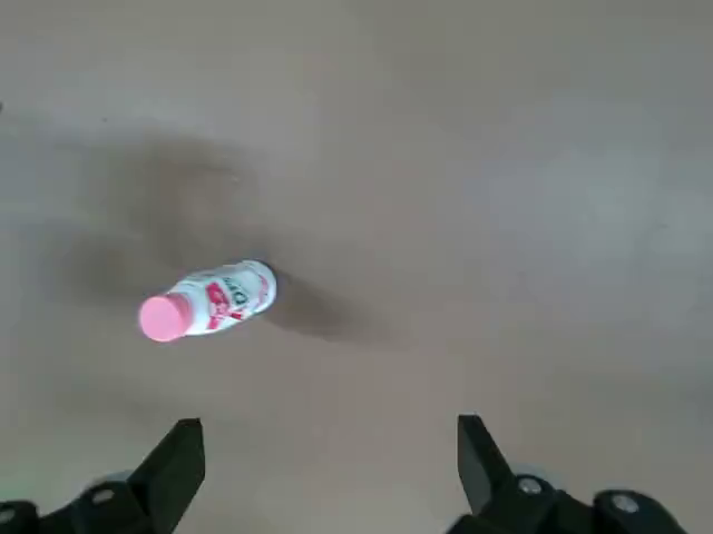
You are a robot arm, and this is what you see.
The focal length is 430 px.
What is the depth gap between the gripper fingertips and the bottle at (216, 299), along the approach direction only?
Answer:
24.4 cm from the fingertips.
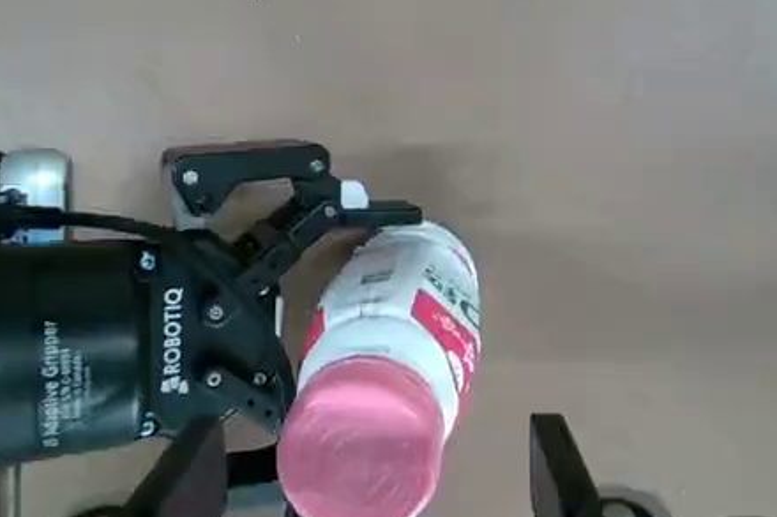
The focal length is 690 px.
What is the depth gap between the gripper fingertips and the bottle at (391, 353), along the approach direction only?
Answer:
2.6 cm from the fingertips.
